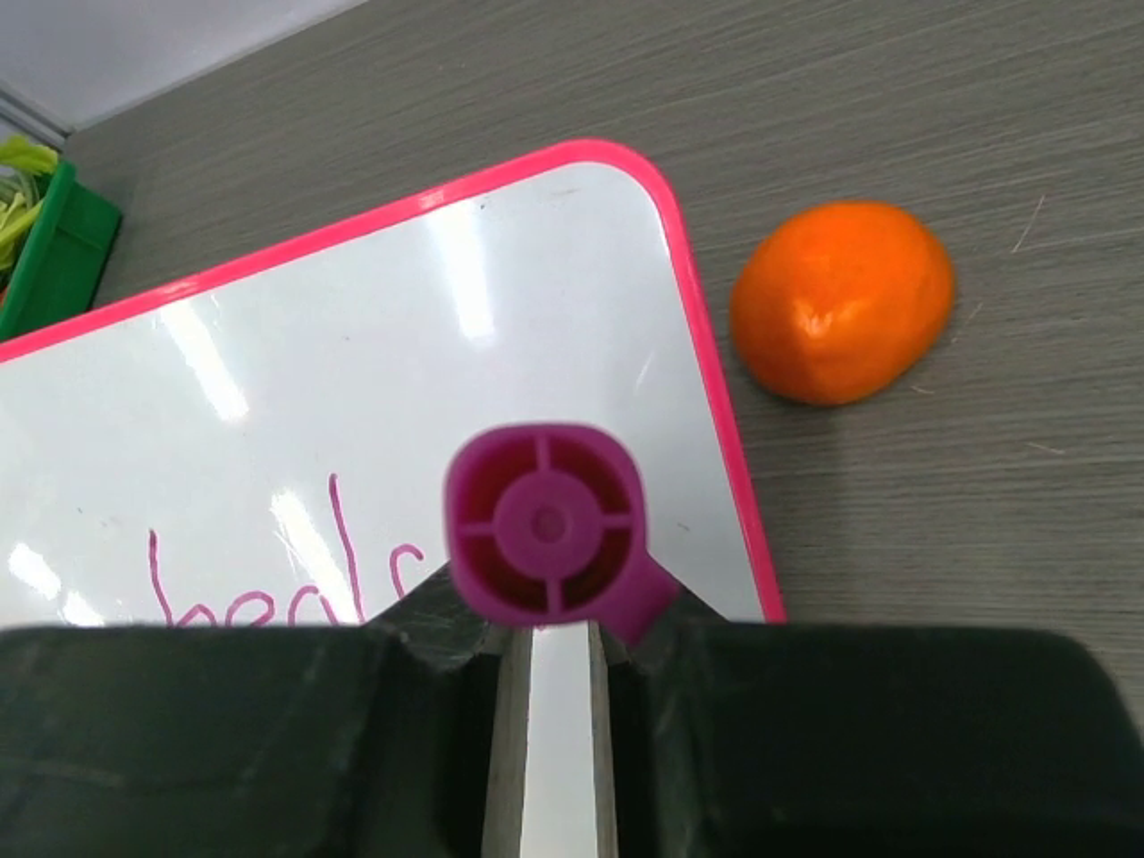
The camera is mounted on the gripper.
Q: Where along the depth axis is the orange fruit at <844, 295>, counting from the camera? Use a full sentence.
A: The range from the camera to the orange fruit at <844, 295> is 0.250 m.
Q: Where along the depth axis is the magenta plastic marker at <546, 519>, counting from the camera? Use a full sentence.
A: The range from the camera to the magenta plastic marker at <546, 519> is 0.064 m.
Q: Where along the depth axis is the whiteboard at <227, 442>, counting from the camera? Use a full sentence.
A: The range from the camera to the whiteboard at <227, 442> is 0.216 m.
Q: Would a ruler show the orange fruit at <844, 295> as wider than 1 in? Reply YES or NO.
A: YES
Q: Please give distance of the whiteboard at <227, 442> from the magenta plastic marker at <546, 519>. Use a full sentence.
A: The magenta plastic marker at <546, 519> lies at a distance from the whiteboard at <227, 442> of about 0.185 m.
